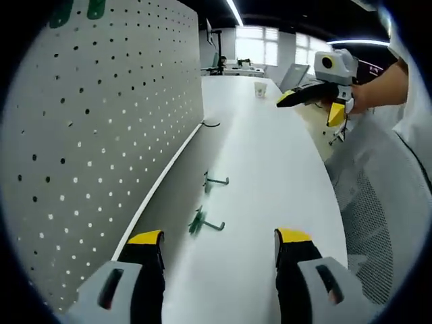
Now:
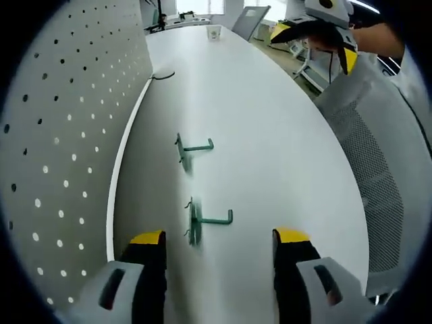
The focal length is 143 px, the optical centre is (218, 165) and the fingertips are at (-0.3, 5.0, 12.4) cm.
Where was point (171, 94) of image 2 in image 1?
[213, 141]
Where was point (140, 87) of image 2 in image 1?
[190, 129]
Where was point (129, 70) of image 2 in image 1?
[180, 109]
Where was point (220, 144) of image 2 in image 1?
[235, 182]
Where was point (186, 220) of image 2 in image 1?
[192, 218]
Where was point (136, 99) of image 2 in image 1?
[185, 137]
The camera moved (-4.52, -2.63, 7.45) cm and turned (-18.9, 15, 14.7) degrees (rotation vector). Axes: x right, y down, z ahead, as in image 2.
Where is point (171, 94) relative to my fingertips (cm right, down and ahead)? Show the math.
In image 1: (213, 141)
Lens distortion: too large to triangulate
Depth: about 23.1 cm
Right of the camera: about -8.6 cm
Down from the camera: about -13.0 cm
From the fingertips = (right, down, depth) - fingertips = (-8.6, -13.0, 23.1) - (-0.3, 5.0, 12.4) = (-8.3, -18.0, 10.7) cm
Would closing now pinch that exact spot? no
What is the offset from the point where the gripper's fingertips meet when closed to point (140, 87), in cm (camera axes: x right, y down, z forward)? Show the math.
In image 1: (190, 129)
Lens distortion: too large to triangulate
Depth: about 21.9 cm
Right of the camera: about -15.2 cm
Down from the camera: about -15.2 cm
From the fingertips = (right, down, depth) - fingertips = (-15.2, -15.2, 21.9) - (-0.3, 5.0, 12.4) = (-14.9, -20.2, 9.5) cm
Would closing now pinch that exact spot? no
